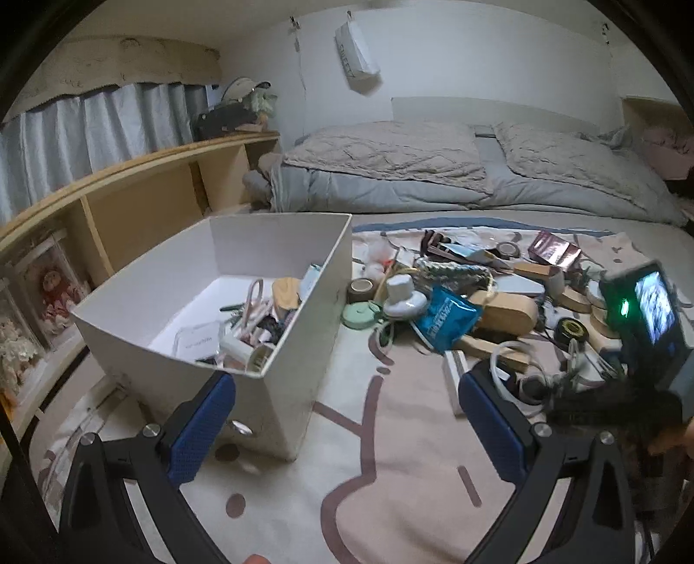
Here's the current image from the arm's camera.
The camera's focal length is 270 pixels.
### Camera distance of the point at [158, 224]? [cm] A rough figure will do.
About 76 centimeters.

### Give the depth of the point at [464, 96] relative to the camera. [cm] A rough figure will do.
The depth is 86 centimeters.

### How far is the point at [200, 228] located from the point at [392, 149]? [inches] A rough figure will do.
Close to 27 inches.

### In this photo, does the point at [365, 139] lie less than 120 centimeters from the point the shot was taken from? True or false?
true

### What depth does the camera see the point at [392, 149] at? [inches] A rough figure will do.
Close to 31 inches.

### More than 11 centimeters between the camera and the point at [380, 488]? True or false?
true

